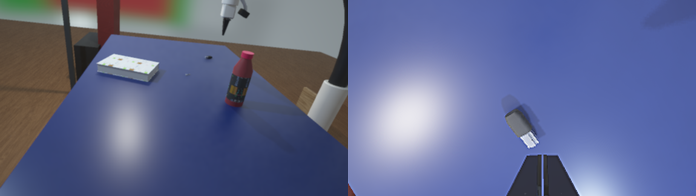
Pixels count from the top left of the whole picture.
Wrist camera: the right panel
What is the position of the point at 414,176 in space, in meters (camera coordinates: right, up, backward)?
(-0.134, -0.094, -0.255)

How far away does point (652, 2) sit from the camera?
17.3cm

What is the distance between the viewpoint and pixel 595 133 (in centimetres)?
22.0

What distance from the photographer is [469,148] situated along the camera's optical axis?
23.4cm

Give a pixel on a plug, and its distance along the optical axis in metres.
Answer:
(522, 127), 0.209 metres

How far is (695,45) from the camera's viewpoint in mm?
181

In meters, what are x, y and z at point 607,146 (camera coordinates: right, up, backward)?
(0.089, -0.050, -0.224)

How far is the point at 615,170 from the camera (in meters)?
0.234

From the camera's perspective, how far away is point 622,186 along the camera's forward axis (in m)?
0.242

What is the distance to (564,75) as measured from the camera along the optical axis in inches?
7.97

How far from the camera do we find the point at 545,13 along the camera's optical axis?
7.31 inches
